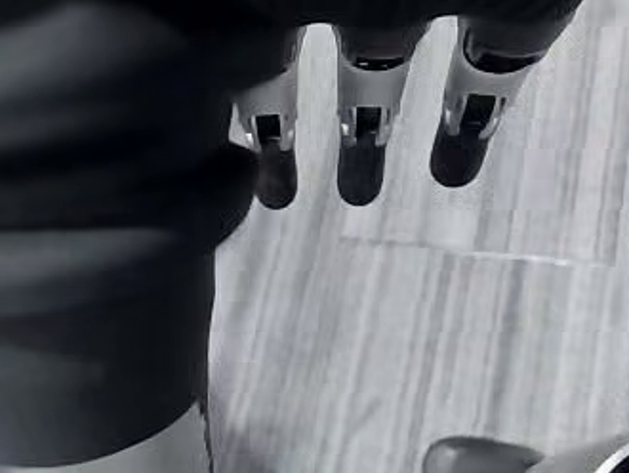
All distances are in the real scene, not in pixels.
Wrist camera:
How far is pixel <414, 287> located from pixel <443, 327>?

Roughly 5.4 centimetres

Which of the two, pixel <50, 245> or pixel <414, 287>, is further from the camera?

Pixel <414, 287>

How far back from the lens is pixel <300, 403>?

Roughly 59.8 centimetres

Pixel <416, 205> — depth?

Roughly 65.7 centimetres

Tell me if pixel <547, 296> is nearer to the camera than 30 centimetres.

Nope

